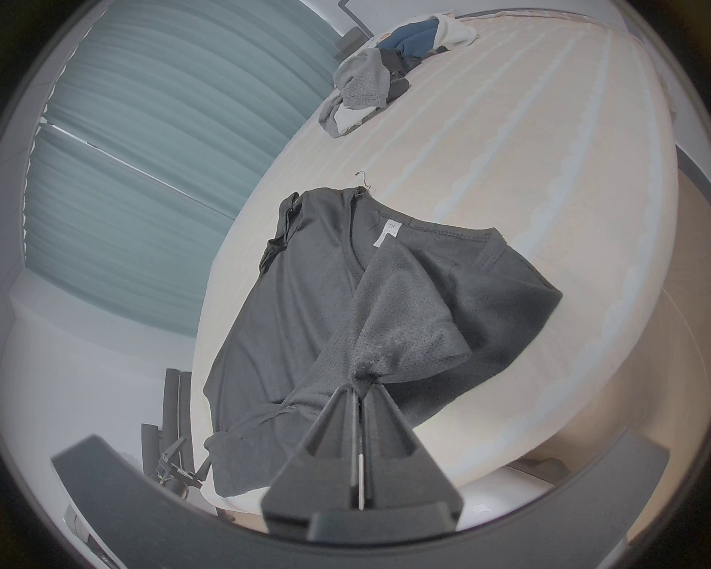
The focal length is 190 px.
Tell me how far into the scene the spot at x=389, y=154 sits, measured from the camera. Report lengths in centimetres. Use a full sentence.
Seen from the camera, the spot at x=389, y=154 lies at a depth of 23.7 cm.
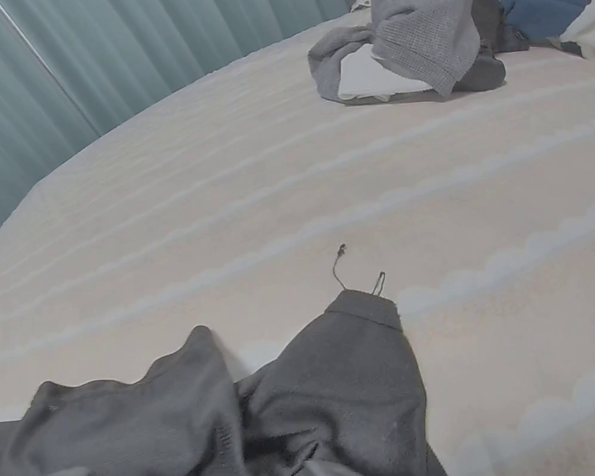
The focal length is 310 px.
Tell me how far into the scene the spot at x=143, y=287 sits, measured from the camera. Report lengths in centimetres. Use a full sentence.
Seen from the camera, the spot at x=143, y=287 lies at a depth of 23.0 cm.
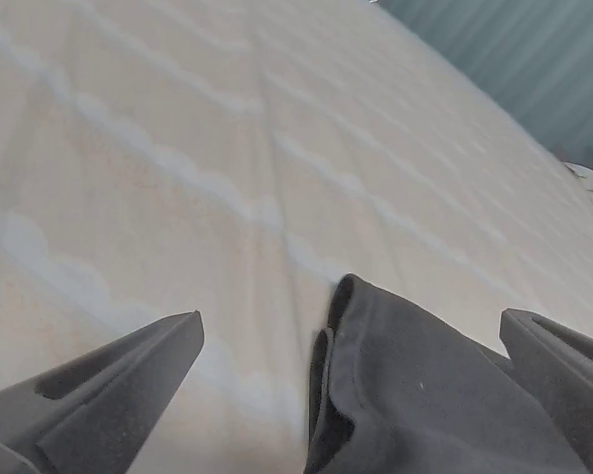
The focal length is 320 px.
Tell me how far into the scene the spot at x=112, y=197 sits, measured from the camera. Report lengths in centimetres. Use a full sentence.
Seen from the camera, the spot at x=112, y=197 lies at a depth of 13.8 cm.
